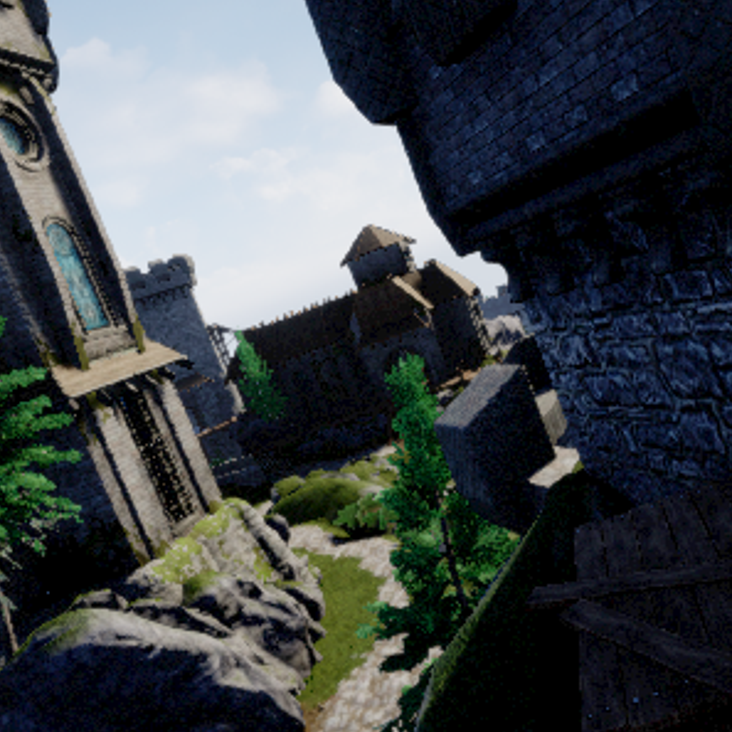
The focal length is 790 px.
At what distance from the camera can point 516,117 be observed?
23.3 feet

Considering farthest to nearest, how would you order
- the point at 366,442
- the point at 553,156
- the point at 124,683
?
the point at 366,442 > the point at 124,683 > the point at 553,156

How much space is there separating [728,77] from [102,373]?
25.3m

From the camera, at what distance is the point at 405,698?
1761 centimetres

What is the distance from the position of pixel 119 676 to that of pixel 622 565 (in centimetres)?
1812

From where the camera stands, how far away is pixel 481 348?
6487 cm

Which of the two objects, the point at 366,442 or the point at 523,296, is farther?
the point at 366,442

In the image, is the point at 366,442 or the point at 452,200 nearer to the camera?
the point at 452,200

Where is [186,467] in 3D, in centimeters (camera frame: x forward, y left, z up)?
(3052, 606, -352)

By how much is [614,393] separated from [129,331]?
24338mm

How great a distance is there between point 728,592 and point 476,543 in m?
13.2

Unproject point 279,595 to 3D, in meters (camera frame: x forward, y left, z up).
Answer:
(29.46, 2.68, -7.96)

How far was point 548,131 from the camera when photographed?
6.69m

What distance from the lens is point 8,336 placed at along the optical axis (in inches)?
1027

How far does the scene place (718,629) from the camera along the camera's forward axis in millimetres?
4619

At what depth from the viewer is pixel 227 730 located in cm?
2228

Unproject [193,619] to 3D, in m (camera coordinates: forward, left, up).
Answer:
(24.49, 4.58, -7.15)

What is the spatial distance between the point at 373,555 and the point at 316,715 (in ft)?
36.3

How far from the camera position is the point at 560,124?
6.46 m

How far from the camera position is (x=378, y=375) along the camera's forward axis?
64.3 metres

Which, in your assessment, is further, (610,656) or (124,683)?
(124,683)

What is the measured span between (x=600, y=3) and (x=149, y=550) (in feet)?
80.5

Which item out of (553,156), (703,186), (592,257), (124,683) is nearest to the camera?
(703,186)
